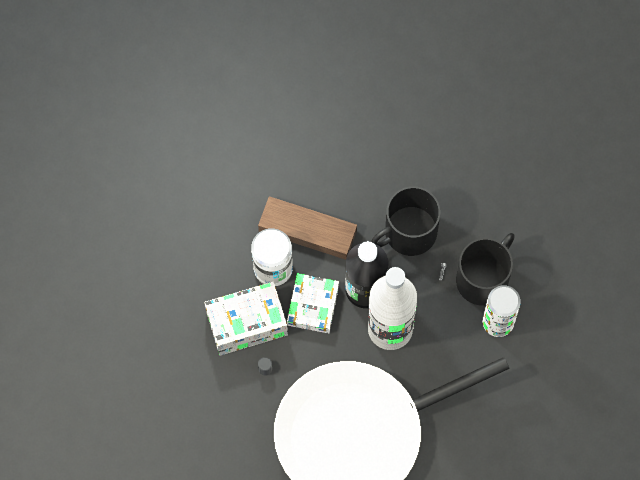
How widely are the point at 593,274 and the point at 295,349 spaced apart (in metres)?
0.521

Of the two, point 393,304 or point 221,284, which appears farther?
point 221,284

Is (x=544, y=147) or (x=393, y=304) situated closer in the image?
(x=393, y=304)

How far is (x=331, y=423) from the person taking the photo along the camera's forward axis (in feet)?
11.612

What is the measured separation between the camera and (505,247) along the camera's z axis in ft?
11.587

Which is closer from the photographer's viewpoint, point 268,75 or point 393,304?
point 393,304

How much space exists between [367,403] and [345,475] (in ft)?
0.416

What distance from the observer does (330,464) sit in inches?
138.51

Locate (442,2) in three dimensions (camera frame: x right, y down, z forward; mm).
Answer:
(216, -419, 3774)

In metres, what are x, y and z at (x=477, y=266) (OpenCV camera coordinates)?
(0.267, 0.045, 3.621)

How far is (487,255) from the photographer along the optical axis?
3.616 m

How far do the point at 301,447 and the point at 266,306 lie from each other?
240 mm

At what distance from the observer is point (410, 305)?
11.144ft

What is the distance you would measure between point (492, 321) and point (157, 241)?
0.590 m

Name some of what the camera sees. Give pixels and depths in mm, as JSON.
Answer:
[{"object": "can", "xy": [272, 256], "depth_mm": 3504}]

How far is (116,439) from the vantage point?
11.605 feet

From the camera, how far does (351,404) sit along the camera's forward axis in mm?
3549

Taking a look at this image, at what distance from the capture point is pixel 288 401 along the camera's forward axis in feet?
11.546
